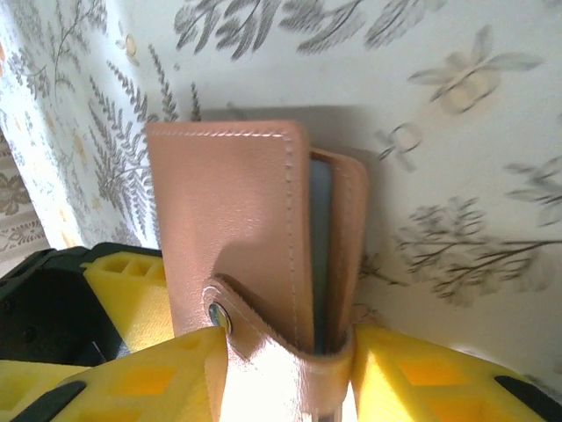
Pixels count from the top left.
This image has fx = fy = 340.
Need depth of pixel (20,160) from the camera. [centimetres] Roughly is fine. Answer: 43
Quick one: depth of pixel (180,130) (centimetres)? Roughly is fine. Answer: 9
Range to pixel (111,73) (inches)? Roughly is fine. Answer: 6
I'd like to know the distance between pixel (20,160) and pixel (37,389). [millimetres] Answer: 440
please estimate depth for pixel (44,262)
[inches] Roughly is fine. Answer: 6
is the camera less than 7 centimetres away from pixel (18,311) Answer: no
